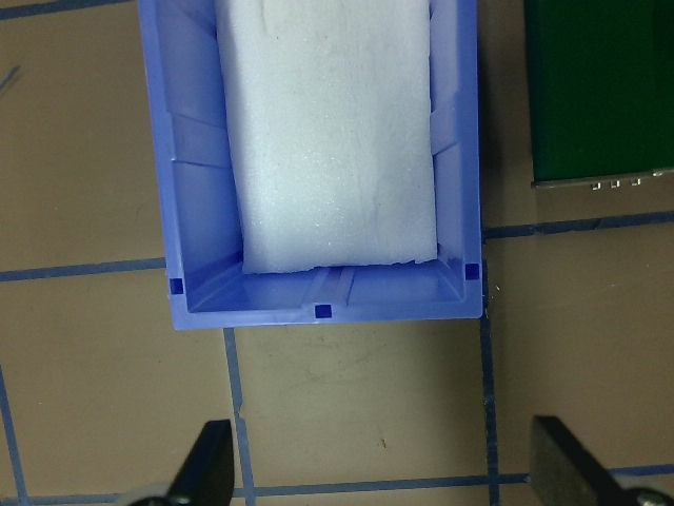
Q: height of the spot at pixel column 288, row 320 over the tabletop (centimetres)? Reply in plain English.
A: Relative to the tabletop, the height of the spot at pixel column 288, row 320 is 13.6 centimeters.
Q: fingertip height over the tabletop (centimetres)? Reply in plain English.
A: The tool tip's height over the tabletop is 29.3 centimeters.
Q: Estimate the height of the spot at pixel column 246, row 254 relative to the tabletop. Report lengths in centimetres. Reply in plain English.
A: Relative to the tabletop, the height of the spot at pixel column 246, row 254 is 3.3 centimeters.
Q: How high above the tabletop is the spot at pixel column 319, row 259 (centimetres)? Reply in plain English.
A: Measured up from the tabletop, the spot at pixel column 319, row 259 is at 3.4 centimeters.
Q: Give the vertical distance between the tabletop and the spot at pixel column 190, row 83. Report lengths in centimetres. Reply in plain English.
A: Measured up from the tabletop, the spot at pixel column 190, row 83 is at 9.2 centimeters.
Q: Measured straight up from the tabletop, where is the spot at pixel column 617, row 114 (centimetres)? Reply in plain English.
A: The spot at pixel column 617, row 114 is 7.2 centimeters above the tabletop.
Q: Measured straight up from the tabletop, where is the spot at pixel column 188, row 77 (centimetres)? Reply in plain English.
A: Measured up from the tabletop, the spot at pixel column 188, row 77 is at 9.5 centimeters.
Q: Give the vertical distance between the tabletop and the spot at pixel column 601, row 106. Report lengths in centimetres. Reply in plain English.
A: Relative to the tabletop, the height of the spot at pixel column 601, row 106 is 7.2 centimeters.
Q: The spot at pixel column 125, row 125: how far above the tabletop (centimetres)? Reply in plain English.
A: Measured up from the tabletop, the spot at pixel column 125, row 125 is at 0.0 centimeters.
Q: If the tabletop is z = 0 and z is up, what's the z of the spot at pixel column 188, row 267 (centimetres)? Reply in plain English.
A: Relative to the tabletop, the height of the spot at pixel column 188, row 267 is 12.9 centimeters.
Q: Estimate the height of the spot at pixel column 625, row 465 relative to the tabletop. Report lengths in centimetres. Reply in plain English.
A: The spot at pixel column 625, row 465 is 0.0 centimeters above the tabletop.
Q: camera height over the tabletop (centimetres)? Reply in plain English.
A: The camera is 44.3 centimeters above the tabletop.
